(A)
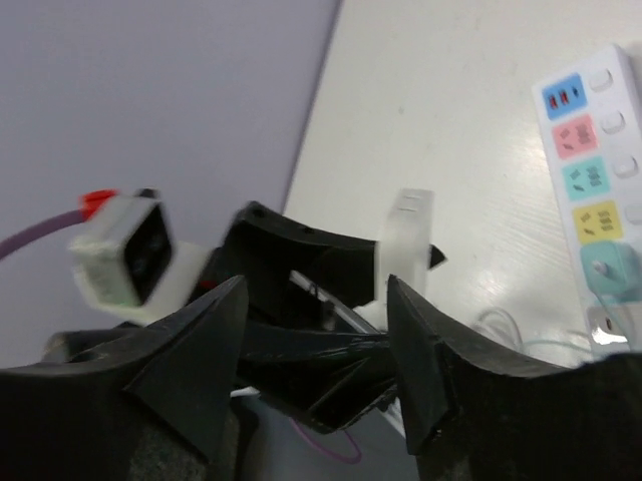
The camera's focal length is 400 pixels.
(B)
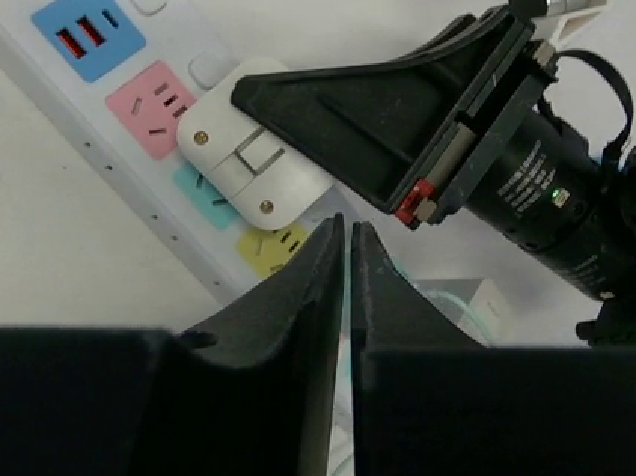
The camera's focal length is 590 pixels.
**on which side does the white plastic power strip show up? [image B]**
left

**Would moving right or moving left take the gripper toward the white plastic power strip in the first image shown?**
right

